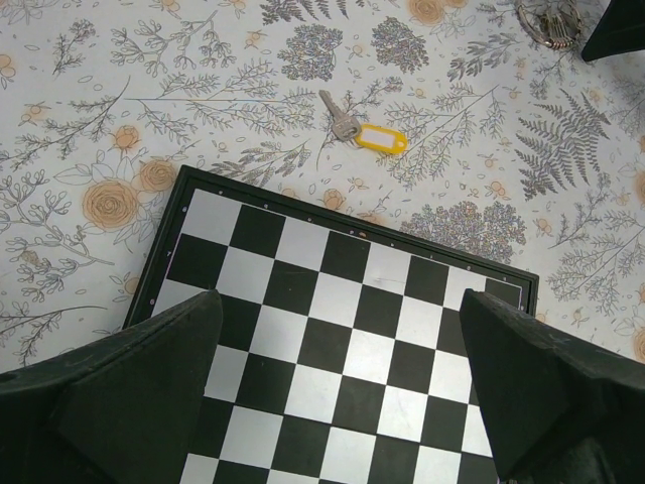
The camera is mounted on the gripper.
1. Assuming the fingertips can cover 57 centimeters in a straight line, is the yellow tag too far for them to reach? True or false?
false
2. Looking at this image, would you say the chessboard at <341, 403> sits more than 30 centimeters from the gripper's fingertips in a direct line? True or false?
false
